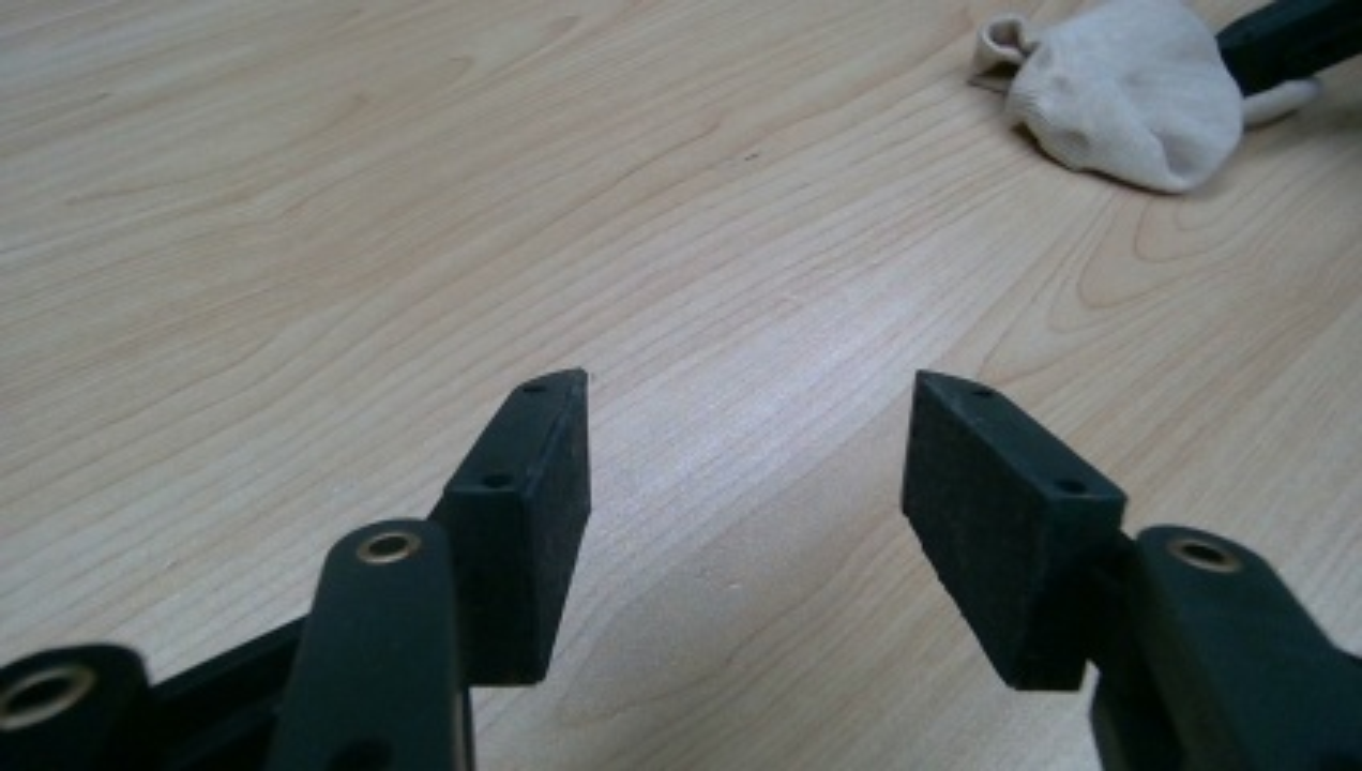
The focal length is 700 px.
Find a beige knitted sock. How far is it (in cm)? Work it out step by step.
Pixel: (1122, 94)
Edges: (1010, 96), (1241, 96)
Span in pixels = 1241 - 1010 = 231 px
True span ≈ 7.3 cm
Depth = focal length * true span / span in pixels = 700 * 7.3 / 231 = 22.1 cm
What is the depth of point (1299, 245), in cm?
21.0
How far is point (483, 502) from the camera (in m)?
0.072
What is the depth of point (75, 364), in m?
0.185
